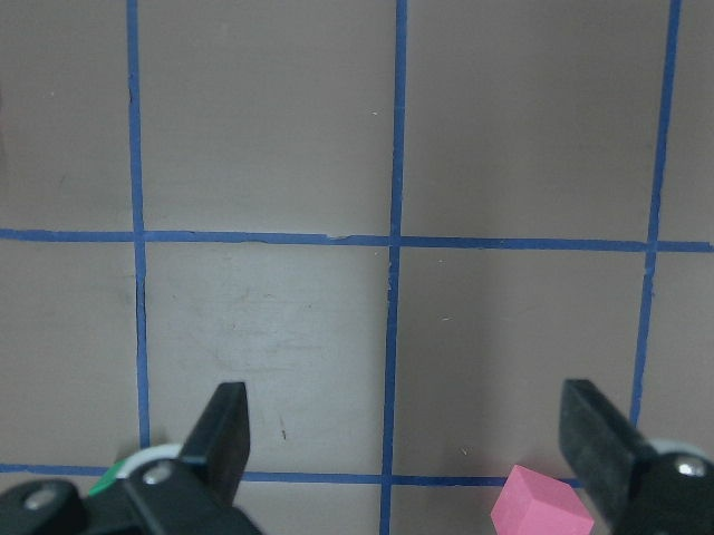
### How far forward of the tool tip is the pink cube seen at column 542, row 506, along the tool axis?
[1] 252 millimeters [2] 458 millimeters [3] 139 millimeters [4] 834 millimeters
1

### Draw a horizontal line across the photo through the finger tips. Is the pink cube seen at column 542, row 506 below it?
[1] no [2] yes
2

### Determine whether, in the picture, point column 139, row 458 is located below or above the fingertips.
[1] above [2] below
2

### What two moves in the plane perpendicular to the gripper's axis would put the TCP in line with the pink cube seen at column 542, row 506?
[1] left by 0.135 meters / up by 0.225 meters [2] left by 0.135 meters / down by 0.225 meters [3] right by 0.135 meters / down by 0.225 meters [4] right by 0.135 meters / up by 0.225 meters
3

